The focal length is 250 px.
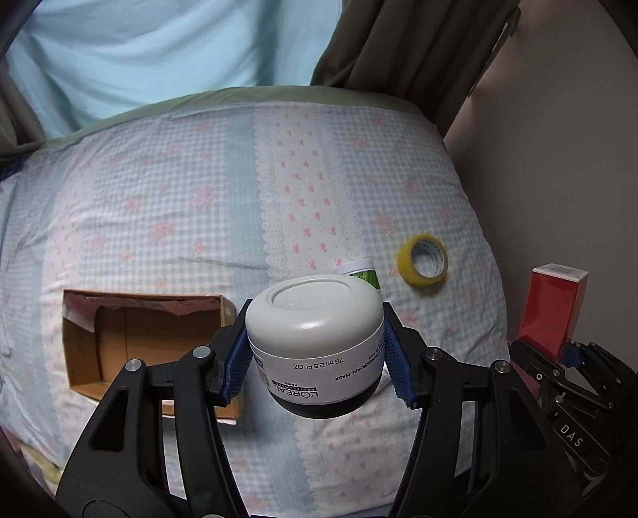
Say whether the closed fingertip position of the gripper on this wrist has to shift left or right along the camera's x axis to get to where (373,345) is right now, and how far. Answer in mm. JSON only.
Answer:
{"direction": "right", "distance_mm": 20}

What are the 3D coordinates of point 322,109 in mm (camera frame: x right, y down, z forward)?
(10, -338, 553)

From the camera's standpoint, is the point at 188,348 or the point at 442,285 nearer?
the point at 188,348

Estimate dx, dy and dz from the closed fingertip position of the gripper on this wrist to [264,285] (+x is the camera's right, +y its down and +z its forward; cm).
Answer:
(-9.2, 3.5, 27.4)

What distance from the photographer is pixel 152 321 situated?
0.340 m

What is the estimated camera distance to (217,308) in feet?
1.153

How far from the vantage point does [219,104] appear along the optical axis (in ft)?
1.698

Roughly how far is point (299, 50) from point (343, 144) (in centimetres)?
46.1

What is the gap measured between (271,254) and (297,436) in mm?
323

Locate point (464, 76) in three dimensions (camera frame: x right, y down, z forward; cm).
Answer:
(44.5, -51.3, 52.3)

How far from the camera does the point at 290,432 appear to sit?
0.320 meters

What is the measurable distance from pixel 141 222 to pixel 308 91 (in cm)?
53.0

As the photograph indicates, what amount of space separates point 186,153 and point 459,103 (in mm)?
816

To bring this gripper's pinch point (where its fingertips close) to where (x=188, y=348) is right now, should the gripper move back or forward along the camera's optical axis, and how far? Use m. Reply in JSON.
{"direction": "forward", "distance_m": 0.210}

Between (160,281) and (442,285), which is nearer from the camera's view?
(160,281)

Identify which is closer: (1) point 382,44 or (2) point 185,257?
(2) point 185,257

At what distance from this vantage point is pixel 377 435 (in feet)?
1.080

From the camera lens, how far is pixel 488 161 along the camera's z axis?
0.602 meters

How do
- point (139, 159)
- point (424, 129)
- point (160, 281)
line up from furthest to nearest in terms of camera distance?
point (424, 129) → point (139, 159) → point (160, 281)

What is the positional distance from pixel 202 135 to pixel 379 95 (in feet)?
1.705

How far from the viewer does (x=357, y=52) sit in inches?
20.24

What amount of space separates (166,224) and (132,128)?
34.0 centimetres

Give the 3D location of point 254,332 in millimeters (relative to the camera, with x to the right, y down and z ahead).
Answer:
(-23, 32, 83)

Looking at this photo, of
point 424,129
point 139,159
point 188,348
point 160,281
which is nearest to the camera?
point 188,348

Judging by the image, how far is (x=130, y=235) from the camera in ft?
1.254

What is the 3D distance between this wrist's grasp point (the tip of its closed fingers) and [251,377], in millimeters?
304

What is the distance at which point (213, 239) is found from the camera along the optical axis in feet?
1.348
